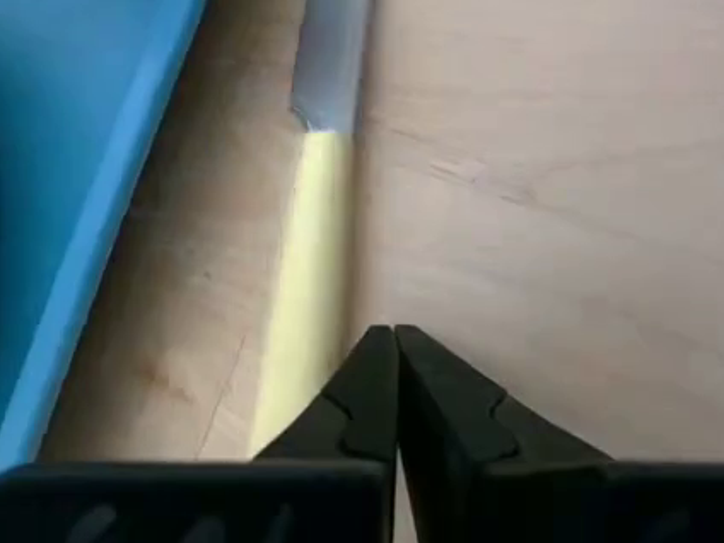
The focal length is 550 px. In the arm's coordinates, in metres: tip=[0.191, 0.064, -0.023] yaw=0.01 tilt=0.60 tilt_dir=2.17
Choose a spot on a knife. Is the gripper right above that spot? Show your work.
Knife: pixel (308, 234)
Where the gripper would land: (390, 345)
Error right in the image ≈ -0.012 m
Error up in the image ≈ 0.020 m
Image right, in the arm's axes = (cos(yaw), sin(yaw)) = (cos(0.01), sin(0.01)) = (1.000, 0.010)
Image up, in the arm's axes = (-sin(yaw), cos(yaw)) = (-0.010, 1.000)
Move = error right * image right + error up * image up = -0.012 * (1.000, 0.010) + 0.020 * (-0.010, 1.000) = (-0.012, 0.020) m
New position = tip + move = (0.191, 0.064) + (-0.012, 0.020) = (0.179, 0.084) m
Distance to move = sqrt((-0.012)^2 + 0.020^2) = 0.023 m
Lined up (within 0.02 m)? 0.023 >= 0.02, so no
